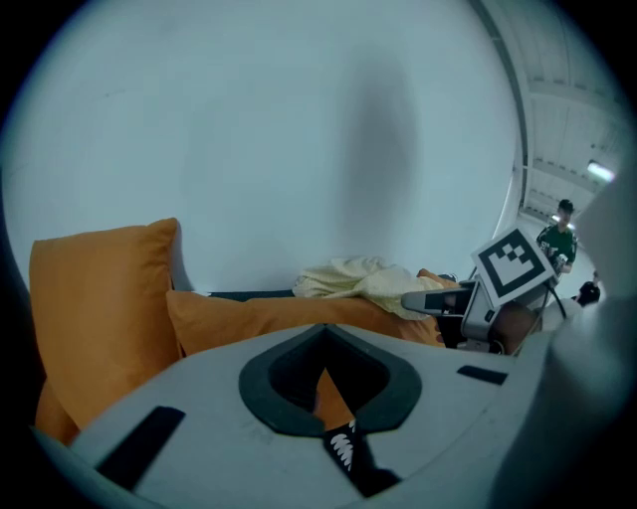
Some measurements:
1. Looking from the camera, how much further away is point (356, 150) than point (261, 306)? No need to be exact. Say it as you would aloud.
seven centimetres
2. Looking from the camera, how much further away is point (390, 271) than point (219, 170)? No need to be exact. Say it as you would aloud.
twelve centimetres
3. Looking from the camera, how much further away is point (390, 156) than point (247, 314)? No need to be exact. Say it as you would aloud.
eleven centimetres
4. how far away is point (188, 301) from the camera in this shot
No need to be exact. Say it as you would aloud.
thirteen centimetres
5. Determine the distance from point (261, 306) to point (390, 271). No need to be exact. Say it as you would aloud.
twenty-six centimetres
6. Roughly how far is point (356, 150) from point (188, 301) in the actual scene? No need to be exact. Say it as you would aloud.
thirty-five centimetres
